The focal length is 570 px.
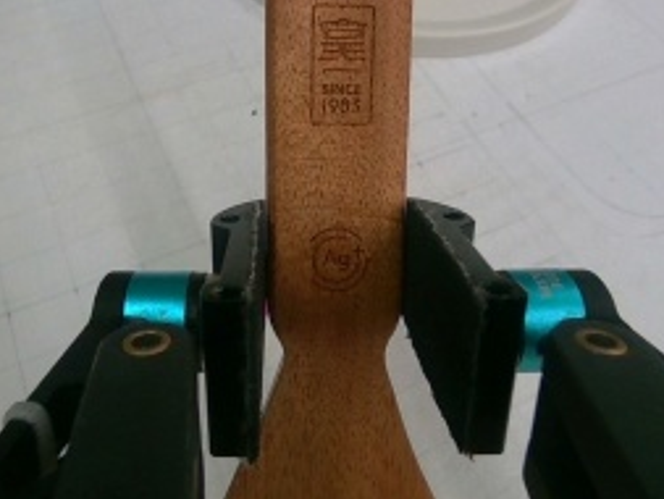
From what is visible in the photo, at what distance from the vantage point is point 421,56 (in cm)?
27.0

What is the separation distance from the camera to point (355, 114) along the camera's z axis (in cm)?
9.2

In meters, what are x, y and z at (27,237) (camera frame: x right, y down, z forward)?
(-0.112, -0.004, 0.201)

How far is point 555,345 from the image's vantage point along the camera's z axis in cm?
7.0

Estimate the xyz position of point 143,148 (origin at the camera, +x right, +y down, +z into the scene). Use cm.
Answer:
(-7.8, -4.1, 22.7)

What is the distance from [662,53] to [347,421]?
0.28 m

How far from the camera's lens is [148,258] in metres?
0.20

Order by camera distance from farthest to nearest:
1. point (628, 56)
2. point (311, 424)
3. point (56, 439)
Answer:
point (628, 56) > point (311, 424) > point (56, 439)

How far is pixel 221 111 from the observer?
24.1 centimetres

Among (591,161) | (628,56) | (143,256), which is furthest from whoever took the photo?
(628,56)

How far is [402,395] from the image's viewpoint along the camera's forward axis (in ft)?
0.62

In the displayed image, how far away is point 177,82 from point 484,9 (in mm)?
150

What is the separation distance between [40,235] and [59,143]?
0.04 meters

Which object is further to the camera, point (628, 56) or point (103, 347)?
point (628, 56)

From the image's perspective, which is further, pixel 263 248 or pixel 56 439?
pixel 263 248

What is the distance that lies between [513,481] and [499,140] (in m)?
0.14

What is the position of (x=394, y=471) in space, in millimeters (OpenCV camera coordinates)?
(9, 34, 89)

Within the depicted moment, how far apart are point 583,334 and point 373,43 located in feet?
0.18

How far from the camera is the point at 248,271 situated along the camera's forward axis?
7.6 centimetres

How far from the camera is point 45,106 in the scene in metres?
0.23

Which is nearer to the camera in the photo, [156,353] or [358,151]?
[156,353]

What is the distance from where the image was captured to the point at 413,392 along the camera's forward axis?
0.19 meters

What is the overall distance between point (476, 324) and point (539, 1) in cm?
26.0
